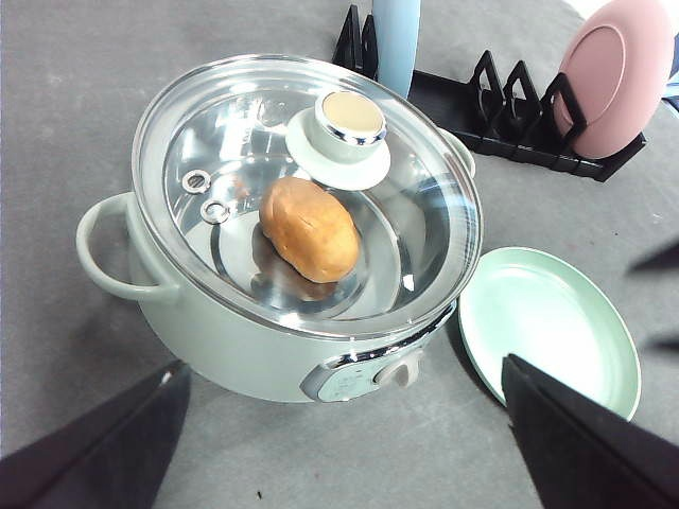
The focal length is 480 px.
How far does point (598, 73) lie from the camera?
59.9 centimetres

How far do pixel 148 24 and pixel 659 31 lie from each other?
57.1cm

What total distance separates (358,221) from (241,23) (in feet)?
1.173

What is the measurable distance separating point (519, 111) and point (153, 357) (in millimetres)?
572

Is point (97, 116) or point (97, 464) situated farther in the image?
point (97, 116)

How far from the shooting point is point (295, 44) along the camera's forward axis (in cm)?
64.7

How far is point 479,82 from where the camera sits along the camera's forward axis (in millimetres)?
669

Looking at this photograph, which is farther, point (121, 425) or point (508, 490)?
point (508, 490)

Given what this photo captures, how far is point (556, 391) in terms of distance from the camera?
4.10 inches

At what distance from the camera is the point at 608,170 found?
67.7cm

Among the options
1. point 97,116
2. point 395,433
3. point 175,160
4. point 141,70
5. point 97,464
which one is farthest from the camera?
point 141,70

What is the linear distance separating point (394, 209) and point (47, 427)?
314mm

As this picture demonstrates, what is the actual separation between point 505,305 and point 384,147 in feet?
0.914

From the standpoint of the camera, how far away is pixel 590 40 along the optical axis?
2.030ft

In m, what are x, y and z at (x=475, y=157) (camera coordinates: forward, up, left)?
(0.637, 0.127, -0.162)

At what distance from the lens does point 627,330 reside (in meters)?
0.555

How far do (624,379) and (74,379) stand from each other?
1.667 ft

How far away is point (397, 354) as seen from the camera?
1.010 ft

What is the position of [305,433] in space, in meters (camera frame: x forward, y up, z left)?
(0.375, -0.139, 0.037)

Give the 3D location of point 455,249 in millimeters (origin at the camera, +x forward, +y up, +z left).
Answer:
(353, 3, -75)

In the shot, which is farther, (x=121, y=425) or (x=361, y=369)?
(x=361, y=369)

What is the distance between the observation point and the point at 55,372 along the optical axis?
34.3cm

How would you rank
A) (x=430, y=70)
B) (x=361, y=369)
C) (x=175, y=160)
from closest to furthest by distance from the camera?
(x=361, y=369), (x=175, y=160), (x=430, y=70)
